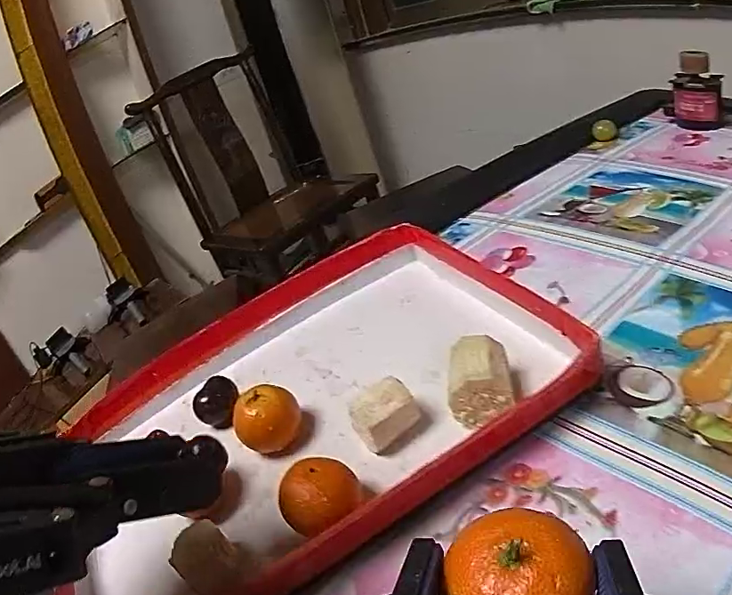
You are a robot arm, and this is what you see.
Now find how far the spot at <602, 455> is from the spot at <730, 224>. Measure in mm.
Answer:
238
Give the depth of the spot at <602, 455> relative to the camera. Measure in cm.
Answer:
21.4
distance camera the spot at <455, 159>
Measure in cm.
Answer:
195.2
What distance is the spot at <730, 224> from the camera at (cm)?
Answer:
33.4
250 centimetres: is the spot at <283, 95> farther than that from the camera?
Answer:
nope
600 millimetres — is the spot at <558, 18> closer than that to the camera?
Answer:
nope
